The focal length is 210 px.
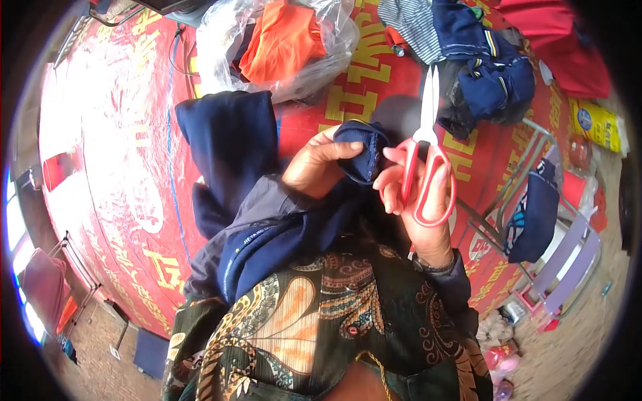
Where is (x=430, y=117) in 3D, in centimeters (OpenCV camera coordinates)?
(11.9, -9.7, 19.3)

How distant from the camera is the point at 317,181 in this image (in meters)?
0.249

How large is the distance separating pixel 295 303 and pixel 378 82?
2.426 feet

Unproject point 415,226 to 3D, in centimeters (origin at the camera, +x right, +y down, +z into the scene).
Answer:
(11.9, 3.1, 24.9)

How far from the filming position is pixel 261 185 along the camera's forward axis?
0.253 m

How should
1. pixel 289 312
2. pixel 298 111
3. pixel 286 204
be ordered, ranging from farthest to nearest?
pixel 298 111 > pixel 286 204 > pixel 289 312

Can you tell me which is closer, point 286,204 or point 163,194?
point 286,204

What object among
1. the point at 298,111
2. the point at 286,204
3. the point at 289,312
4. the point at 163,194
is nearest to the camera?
the point at 289,312

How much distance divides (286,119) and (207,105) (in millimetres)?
439

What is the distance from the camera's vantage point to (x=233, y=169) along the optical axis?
0.301 m

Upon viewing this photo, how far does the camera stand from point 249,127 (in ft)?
0.954

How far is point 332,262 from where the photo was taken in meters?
0.229

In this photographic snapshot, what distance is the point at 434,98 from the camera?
186mm

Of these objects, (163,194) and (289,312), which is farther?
(163,194)

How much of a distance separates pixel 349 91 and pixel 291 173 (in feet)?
1.847

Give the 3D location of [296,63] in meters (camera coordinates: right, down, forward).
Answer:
(-0.078, -0.392, 0.472)

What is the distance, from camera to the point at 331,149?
0.228 m

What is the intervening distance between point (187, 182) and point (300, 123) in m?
0.553

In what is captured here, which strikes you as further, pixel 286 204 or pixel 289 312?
pixel 286 204

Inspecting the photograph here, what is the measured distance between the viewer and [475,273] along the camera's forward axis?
1.144m

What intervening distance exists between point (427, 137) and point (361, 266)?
0.166 meters

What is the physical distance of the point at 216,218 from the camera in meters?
0.306

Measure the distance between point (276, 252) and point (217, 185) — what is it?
0.567 ft
